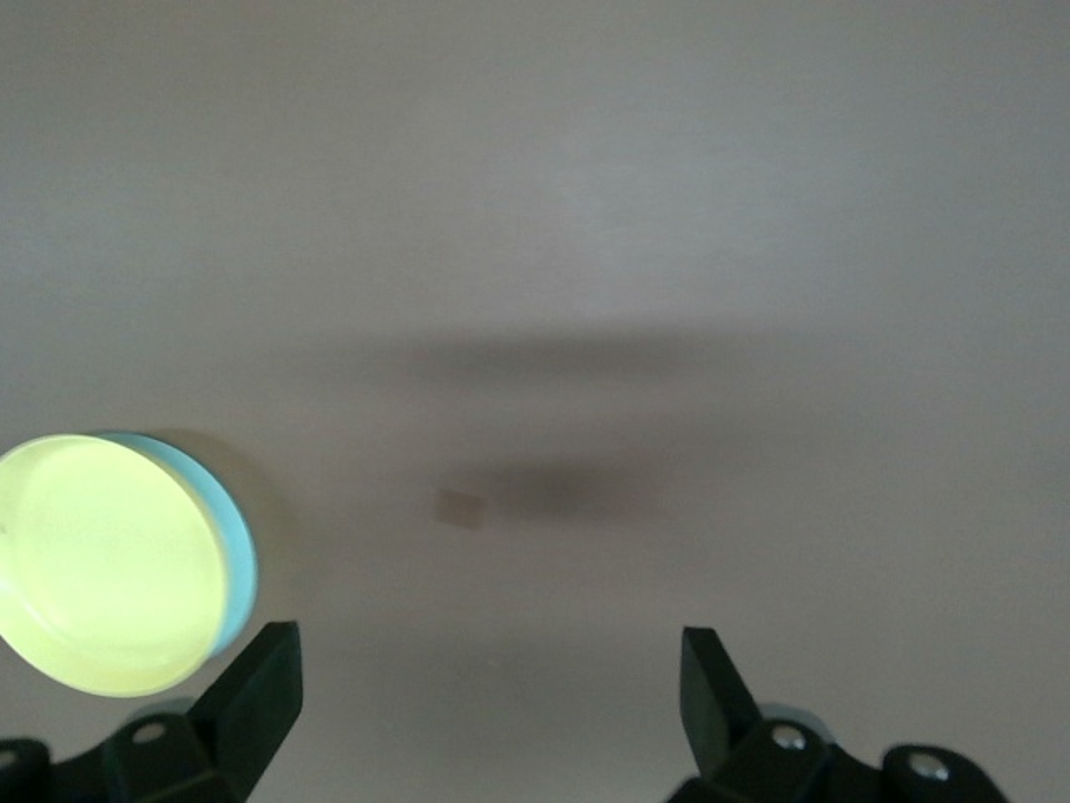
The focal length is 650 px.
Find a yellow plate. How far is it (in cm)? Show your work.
Position in the image: (112, 561)
Edges: (113, 444), (113, 695)
Span in the image = 695 - 444 = 251 px
True span ≈ 17.7 cm
Depth = focal length * true span / span in the image = 650 * 17.7 / 251 = 45.8 cm
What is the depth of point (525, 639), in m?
0.443
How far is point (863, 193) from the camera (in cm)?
36.8
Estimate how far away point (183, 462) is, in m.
0.435
